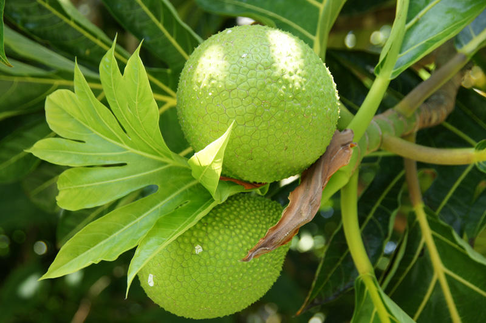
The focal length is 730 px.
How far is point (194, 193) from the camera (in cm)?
66.6
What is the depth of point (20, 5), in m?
0.744
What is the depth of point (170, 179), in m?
0.676
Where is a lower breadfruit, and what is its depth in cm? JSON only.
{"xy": [216, 262], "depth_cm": 64.7}
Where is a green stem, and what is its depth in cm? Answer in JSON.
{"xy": [354, 226], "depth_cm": 73.7}
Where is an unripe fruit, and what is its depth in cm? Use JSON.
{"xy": [258, 102], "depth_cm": 59.7}
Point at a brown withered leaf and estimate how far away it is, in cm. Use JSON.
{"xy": [307, 194], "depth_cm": 64.3}
